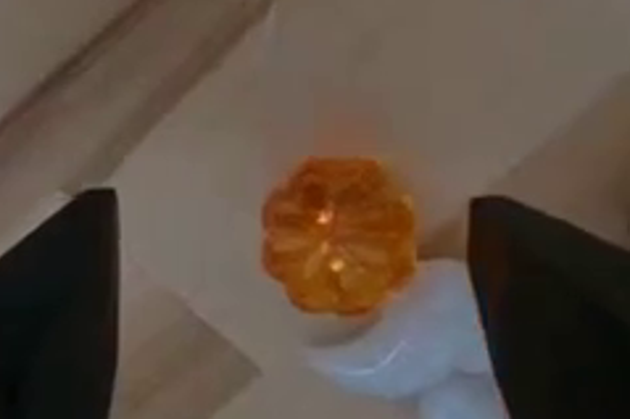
> distance camera the tiny orange pumpkin trinket located at <341, 209>
I need it in millimeters. Tell me briefly.
The depth of the tiny orange pumpkin trinket located at <341, 209> is 121 millimeters.
> Can you tell whether the tiny orange pumpkin trinket located at <341, 209> is broader than 37 millimeters? True or false?
false
